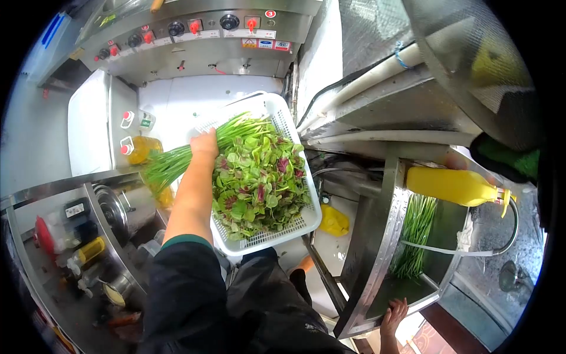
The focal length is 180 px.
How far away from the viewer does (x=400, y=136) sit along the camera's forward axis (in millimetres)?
249

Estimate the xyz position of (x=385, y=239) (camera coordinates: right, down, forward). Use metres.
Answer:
(0.245, 0.120, 0.335)

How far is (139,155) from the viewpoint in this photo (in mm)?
803

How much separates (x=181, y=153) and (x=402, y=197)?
2.069 feet

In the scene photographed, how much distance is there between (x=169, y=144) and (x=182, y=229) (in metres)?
0.99

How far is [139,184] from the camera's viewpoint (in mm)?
816

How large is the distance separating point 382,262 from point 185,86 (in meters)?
1.30

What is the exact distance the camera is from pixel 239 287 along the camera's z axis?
0.48 metres

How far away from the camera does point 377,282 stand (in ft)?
1.19

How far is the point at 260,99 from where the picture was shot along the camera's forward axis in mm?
700

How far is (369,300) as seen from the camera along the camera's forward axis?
380 mm

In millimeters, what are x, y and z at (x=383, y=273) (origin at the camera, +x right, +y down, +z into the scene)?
(277, 224, 363)

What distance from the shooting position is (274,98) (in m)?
0.67

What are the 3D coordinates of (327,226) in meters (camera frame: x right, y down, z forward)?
(0.263, 0.209, 0.875)

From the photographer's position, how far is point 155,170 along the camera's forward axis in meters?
0.50
